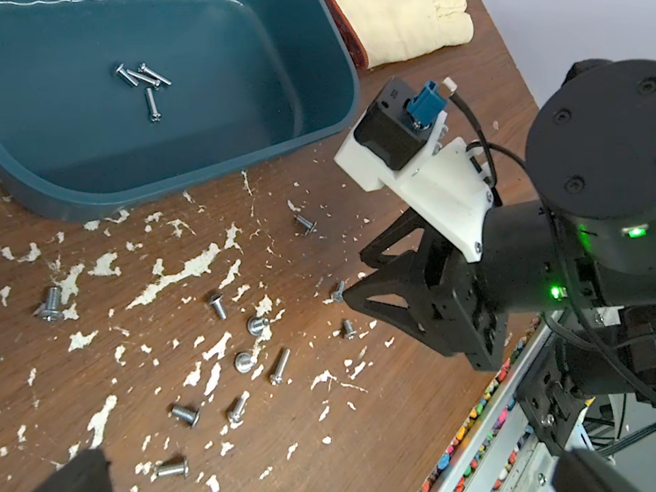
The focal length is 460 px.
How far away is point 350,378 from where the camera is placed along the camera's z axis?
1.149 feet

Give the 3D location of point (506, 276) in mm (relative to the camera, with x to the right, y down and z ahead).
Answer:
(87, 13, 225)

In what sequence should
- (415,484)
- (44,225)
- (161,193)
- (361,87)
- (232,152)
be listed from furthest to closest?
(361,87)
(415,484)
(232,152)
(44,225)
(161,193)

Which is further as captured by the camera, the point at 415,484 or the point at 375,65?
the point at 375,65

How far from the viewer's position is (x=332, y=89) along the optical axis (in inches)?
13.86

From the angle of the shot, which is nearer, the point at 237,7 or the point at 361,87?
the point at 237,7

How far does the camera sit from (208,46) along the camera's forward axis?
34.7 cm

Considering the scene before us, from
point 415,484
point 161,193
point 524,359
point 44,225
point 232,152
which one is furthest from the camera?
point 524,359

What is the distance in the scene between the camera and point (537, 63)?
676 millimetres

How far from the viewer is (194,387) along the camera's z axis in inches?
11.15

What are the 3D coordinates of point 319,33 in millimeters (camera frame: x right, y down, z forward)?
(-6, -154, 345)

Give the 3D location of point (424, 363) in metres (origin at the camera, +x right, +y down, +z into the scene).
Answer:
(0.082, 0.092, 0.397)

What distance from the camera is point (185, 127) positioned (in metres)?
0.319

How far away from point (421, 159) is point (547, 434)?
351 mm

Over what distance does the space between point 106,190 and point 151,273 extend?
5.5 cm

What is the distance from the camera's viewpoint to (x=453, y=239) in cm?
22.9

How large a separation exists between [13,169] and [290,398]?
0.207 m

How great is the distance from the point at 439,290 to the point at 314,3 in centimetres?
23.0

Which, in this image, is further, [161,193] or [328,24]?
[328,24]

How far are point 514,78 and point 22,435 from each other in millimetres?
654

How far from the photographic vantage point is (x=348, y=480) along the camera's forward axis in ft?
1.077

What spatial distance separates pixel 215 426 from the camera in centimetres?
28.5

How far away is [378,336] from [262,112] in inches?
7.56
